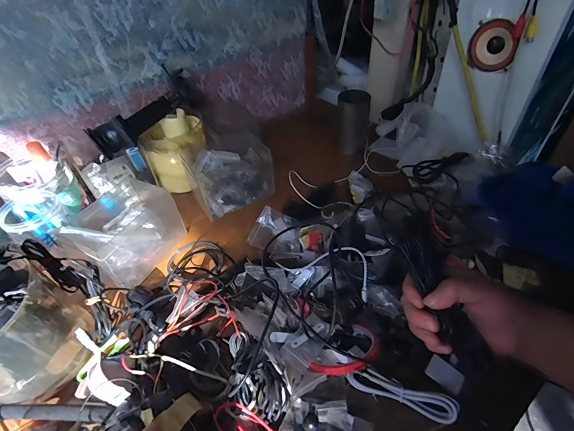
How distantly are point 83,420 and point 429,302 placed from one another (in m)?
0.360

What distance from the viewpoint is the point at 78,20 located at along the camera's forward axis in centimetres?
48.8

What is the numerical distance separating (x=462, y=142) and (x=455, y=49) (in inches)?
6.24

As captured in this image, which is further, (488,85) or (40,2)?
(488,85)

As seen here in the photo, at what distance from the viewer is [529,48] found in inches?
18.09

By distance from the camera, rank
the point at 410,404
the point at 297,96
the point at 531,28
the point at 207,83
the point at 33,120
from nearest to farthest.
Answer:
the point at 410,404
the point at 531,28
the point at 33,120
the point at 207,83
the point at 297,96

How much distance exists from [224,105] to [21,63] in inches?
13.80

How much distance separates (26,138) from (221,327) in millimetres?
451

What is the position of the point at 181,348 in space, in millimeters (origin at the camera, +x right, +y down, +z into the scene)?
(-129, 164, 384)

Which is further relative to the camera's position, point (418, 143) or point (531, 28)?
point (418, 143)

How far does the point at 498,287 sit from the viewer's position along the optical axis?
11.37 inches

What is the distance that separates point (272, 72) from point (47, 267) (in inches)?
23.81

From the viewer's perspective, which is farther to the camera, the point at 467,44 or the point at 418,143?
the point at 418,143

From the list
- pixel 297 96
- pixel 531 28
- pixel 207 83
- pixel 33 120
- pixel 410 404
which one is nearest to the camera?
pixel 410 404

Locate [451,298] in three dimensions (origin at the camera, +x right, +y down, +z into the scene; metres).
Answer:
(0.142, 0.071, 0.271)

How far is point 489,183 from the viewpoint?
1.604 ft

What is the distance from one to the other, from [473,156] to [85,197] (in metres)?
0.696

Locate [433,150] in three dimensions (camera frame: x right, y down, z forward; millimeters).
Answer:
(280, -124, 598)

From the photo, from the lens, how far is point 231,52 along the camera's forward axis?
0.661m

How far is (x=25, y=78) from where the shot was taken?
0.482m

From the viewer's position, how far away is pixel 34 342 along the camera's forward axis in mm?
333

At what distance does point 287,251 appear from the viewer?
474mm

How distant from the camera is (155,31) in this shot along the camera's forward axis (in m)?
0.560
